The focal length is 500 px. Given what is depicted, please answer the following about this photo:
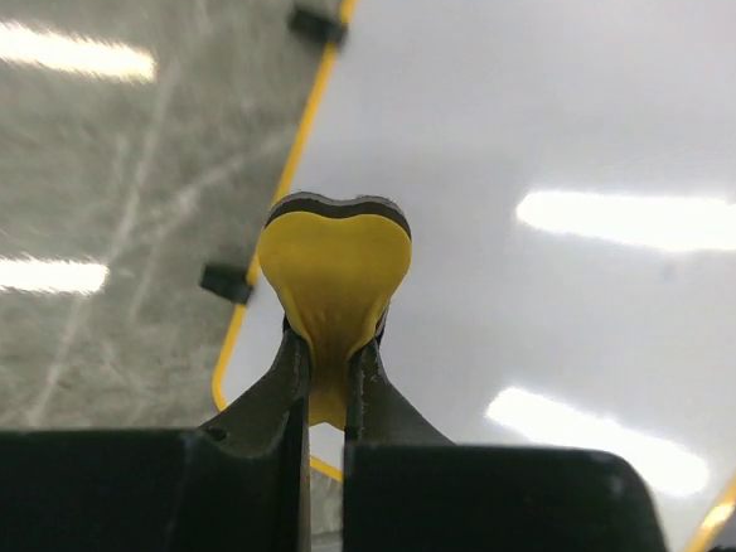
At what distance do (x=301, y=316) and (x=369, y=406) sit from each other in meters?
0.044

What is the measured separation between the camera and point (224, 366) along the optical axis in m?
0.300

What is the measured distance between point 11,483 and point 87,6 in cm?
28.1

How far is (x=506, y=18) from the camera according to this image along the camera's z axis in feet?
0.923

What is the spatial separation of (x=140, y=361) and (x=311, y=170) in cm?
16.0

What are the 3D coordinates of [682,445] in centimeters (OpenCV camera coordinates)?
(15.9, 8.6, 24.7)

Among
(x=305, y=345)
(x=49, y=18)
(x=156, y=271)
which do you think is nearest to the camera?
(x=305, y=345)

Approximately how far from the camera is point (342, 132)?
28.5 centimetres

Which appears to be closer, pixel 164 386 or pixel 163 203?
pixel 163 203

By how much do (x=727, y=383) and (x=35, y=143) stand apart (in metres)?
0.373

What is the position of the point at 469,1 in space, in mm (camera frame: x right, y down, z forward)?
(58, -157, 285)

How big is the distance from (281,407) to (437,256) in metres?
0.193

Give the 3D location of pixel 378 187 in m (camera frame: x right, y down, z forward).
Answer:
(0.006, -0.050, 0.282)

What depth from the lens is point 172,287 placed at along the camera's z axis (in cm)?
29.8

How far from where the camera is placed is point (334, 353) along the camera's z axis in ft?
0.436

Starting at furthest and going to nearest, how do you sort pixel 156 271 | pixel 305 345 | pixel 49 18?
pixel 156 271 → pixel 49 18 → pixel 305 345

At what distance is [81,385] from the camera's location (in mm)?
295

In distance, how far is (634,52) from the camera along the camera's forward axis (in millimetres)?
269

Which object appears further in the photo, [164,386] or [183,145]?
[164,386]

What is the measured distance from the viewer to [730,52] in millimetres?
262

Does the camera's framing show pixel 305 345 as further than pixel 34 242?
No

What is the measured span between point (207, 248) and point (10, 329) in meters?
0.118

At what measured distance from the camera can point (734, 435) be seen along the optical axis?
24.4 cm
